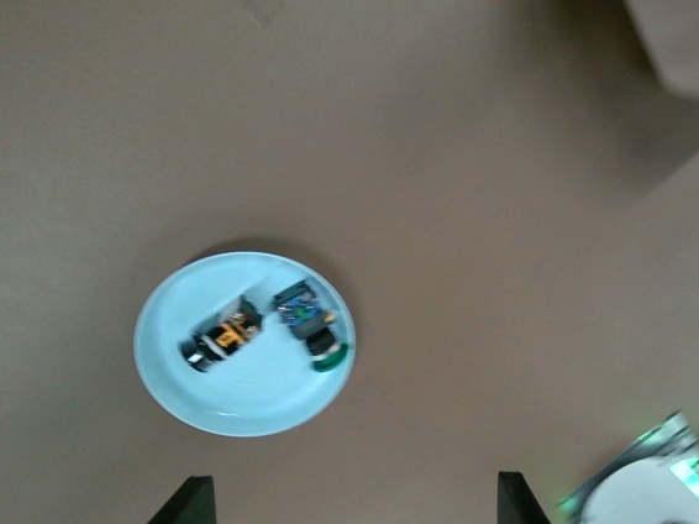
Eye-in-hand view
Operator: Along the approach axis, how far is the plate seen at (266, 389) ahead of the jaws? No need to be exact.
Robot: About 30 centimetres.
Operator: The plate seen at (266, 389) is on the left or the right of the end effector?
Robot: Left.
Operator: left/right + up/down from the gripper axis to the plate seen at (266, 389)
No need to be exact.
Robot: Left 11 centimetres, down 5 centimetres.
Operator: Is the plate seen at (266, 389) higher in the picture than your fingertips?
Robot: Yes.
